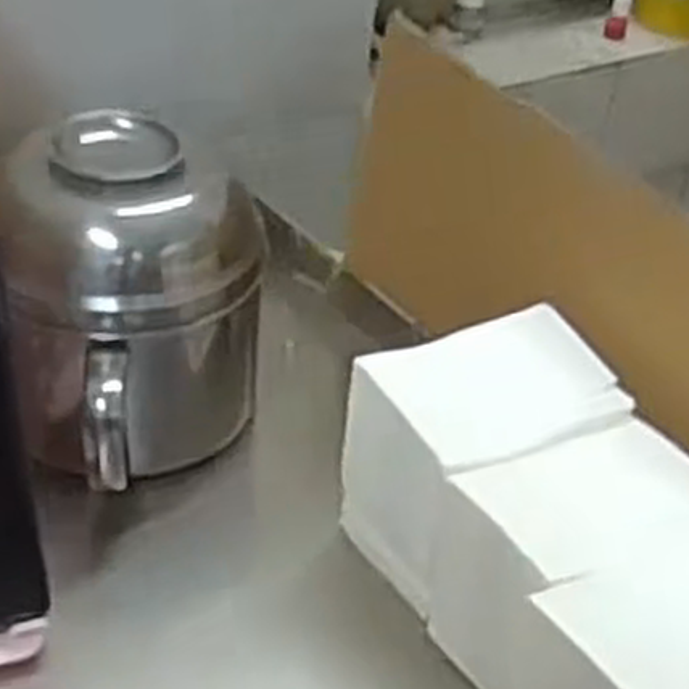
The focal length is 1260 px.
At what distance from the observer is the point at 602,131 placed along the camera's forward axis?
117.9 centimetres

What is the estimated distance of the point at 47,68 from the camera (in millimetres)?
768

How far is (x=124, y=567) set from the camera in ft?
1.82

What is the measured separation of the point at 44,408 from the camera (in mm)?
584

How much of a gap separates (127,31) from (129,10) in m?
0.01

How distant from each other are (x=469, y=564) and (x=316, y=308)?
274 mm

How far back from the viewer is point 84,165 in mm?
557

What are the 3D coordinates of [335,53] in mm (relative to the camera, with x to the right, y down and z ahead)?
(-6, -204, 895)

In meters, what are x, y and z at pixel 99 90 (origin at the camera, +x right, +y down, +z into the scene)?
(-0.152, -0.157, 0.793)

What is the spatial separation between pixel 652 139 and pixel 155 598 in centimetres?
83.9

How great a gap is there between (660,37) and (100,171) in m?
0.76

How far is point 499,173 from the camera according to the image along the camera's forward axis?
58.5cm

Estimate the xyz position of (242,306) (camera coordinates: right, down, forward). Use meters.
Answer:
(-0.048, -0.018, 0.601)

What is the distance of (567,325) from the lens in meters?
0.56

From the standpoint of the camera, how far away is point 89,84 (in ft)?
2.59

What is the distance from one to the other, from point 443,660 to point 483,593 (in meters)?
0.06

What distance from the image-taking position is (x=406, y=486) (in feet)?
1.68

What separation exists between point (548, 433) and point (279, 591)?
0.14 metres
